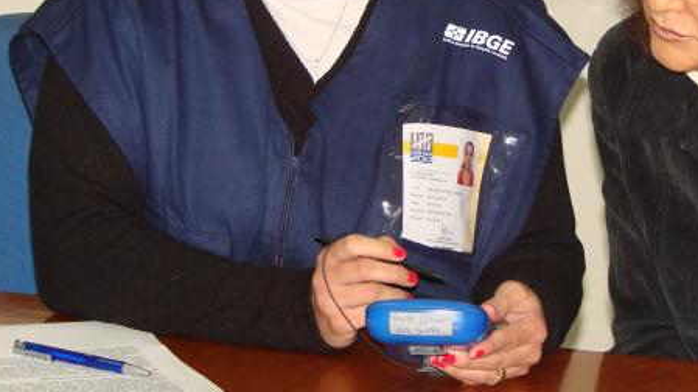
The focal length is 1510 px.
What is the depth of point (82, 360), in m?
1.731
